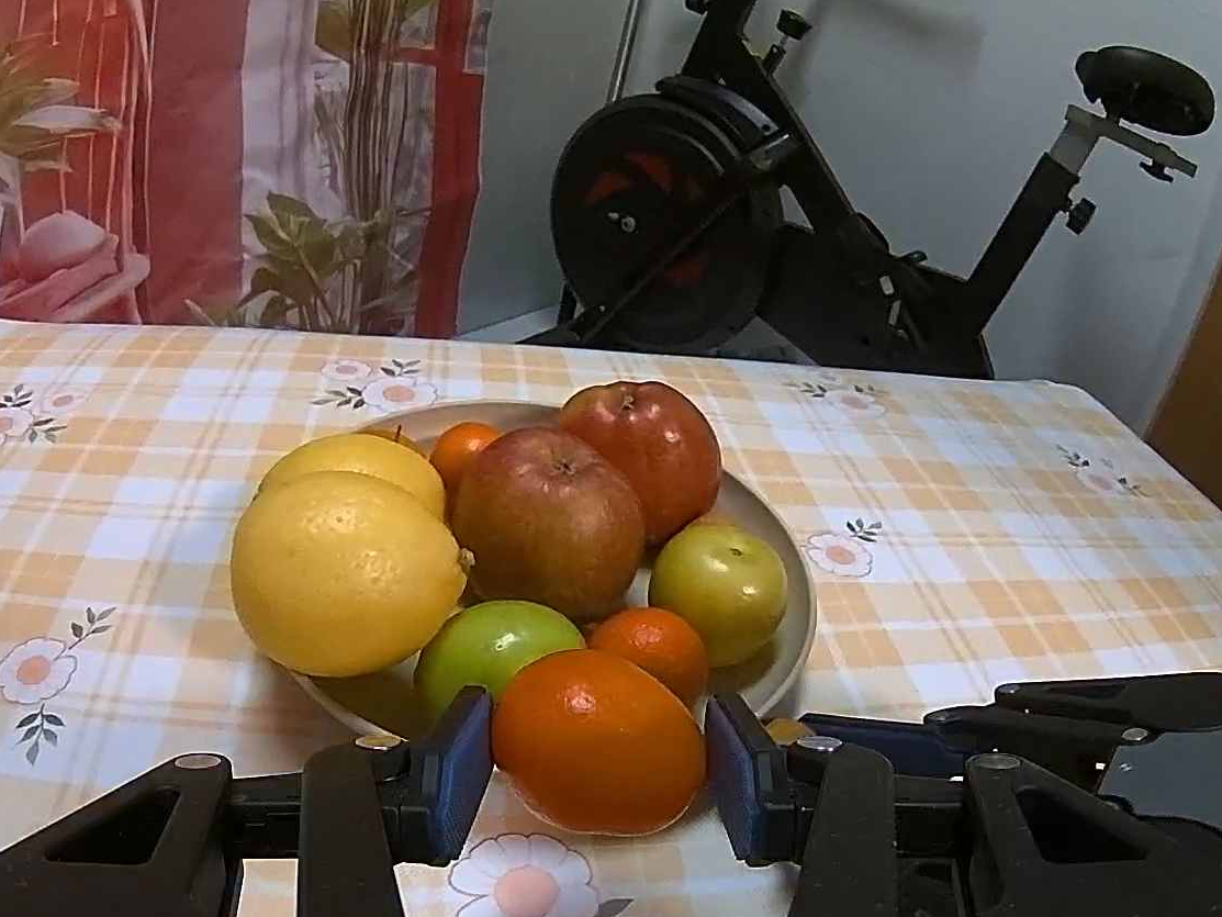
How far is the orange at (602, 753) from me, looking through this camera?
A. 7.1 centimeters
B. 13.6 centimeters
B

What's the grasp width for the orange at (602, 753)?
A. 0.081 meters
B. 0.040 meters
B

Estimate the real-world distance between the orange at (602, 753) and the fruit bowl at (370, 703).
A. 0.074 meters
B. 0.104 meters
B

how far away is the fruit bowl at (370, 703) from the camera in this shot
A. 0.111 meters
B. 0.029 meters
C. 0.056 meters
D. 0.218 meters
D

